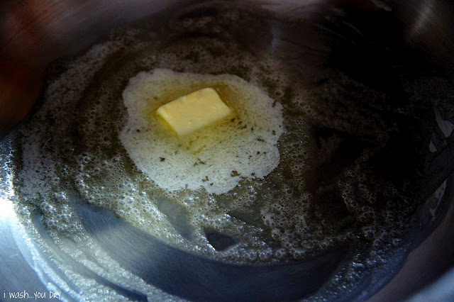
Tell me the distance from the viewpoint to the butter stick slice @ <194, 110>. A rough figure will do.
The butter stick slice @ <194, 110> has a depth from the camera of 12 inches.
